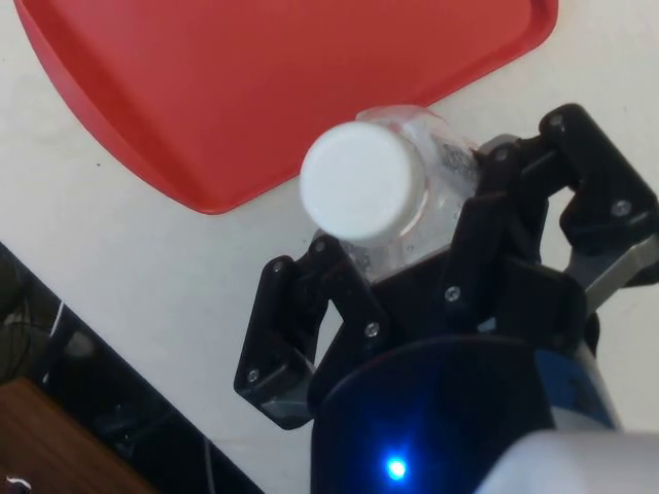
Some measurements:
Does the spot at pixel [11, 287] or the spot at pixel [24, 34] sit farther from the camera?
the spot at pixel [11, 287]
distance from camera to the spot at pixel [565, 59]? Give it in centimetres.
about 48.4 cm
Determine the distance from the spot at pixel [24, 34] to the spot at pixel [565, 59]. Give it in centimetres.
about 43.9 cm
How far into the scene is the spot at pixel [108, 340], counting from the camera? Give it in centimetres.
about 72.7 cm
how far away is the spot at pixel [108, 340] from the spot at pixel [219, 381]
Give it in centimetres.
about 13.6 cm
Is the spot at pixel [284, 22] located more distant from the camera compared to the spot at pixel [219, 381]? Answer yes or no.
no
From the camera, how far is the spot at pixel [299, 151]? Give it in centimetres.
about 55.3 cm
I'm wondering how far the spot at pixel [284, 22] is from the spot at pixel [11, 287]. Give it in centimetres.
about 129.3 cm
